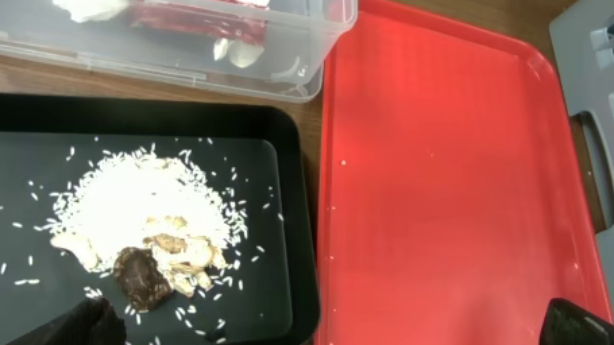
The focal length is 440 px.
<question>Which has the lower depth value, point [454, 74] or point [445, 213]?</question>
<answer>That would be point [445, 213].</answer>
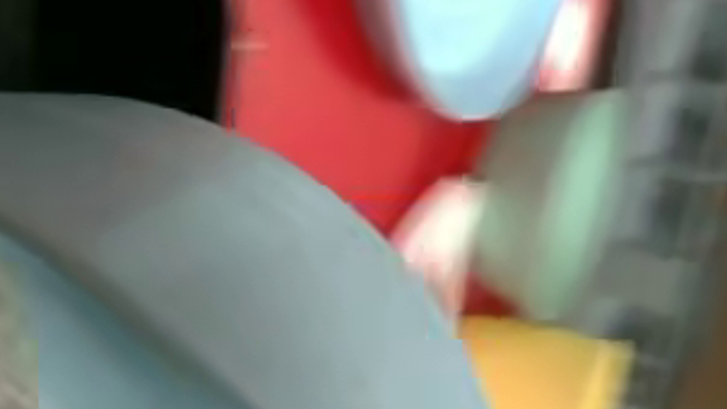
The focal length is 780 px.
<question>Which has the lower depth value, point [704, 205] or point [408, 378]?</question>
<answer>That would be point [408, 378].</answer>
